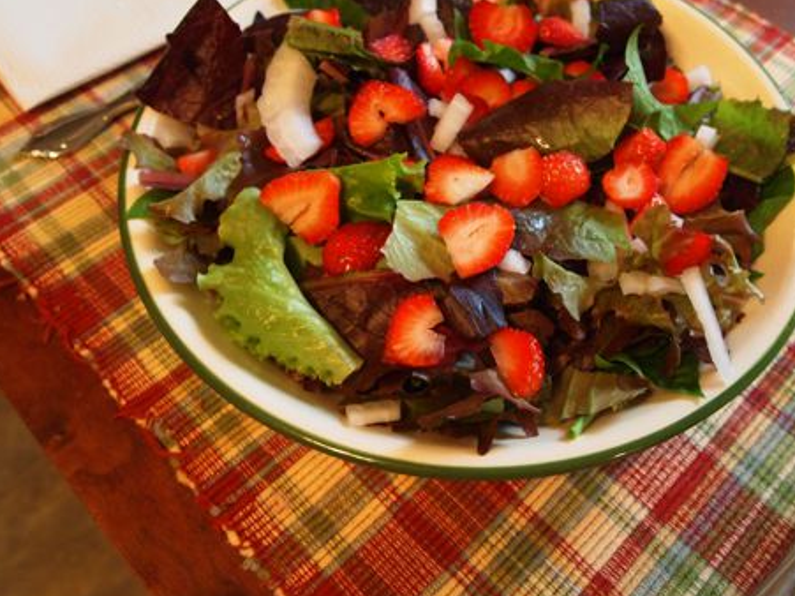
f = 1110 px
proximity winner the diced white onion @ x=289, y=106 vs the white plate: the white plate
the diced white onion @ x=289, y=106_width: 0.02 meters
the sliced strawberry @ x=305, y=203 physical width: 0.03 meters
